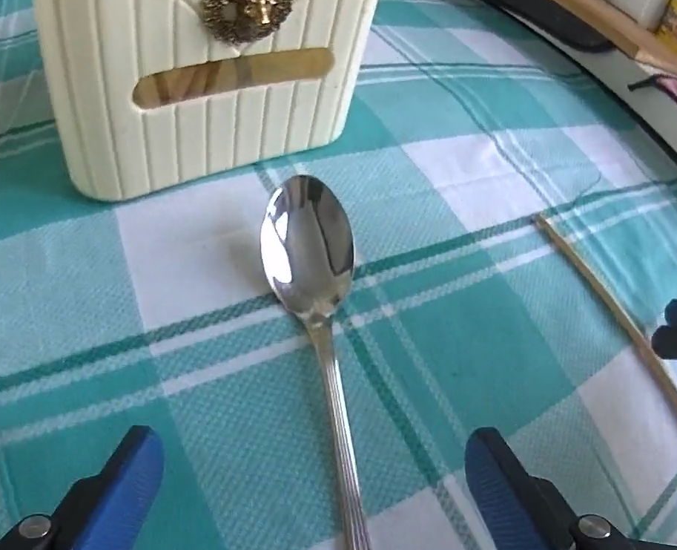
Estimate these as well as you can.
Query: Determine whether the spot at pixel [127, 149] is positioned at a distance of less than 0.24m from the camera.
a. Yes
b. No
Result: a
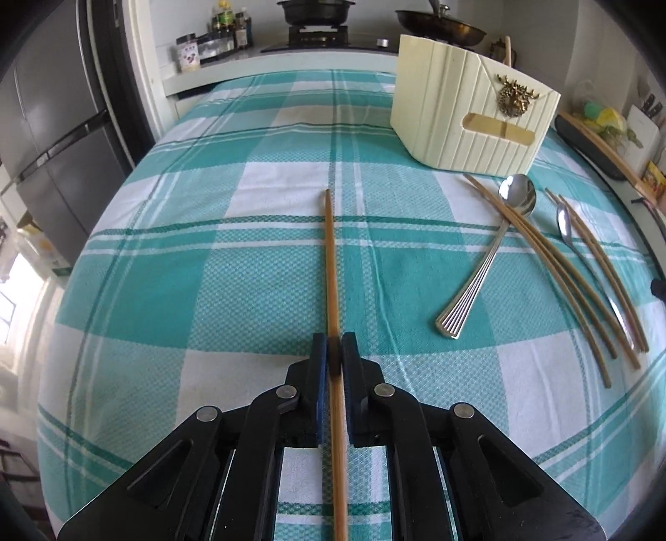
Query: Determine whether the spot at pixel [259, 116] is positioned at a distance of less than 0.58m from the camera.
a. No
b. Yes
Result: b
